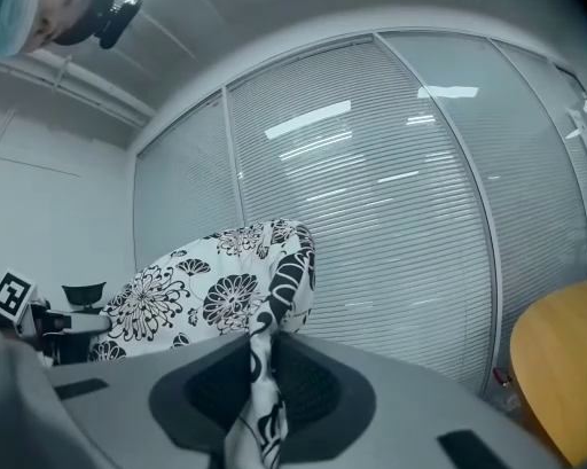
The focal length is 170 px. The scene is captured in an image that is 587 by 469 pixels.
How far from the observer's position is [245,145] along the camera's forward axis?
0.555 metres

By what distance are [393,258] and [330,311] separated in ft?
0.871

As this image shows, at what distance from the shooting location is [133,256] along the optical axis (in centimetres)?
80.1

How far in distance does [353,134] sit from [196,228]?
661 millimetres

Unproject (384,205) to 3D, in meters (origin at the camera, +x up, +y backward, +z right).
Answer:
(0.087, -0.490, 0.268)

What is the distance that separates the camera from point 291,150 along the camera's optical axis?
1.709ft

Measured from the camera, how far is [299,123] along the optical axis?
50.0 centimetres

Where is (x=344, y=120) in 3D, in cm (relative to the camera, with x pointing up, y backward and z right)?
(32.9, -46.0, 15.3)

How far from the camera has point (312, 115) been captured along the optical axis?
0.488m

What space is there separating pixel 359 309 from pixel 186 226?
75.8 centimetres

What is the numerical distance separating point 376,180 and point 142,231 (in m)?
1.135

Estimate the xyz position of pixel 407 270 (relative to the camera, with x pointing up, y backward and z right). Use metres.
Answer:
(-0.106, -0.505, 0.367)

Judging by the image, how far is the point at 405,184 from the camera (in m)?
0.454

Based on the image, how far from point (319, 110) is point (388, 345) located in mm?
802

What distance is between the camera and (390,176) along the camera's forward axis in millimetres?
458

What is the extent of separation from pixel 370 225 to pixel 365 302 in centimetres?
24.7

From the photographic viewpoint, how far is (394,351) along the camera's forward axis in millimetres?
501

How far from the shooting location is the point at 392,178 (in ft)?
1.502
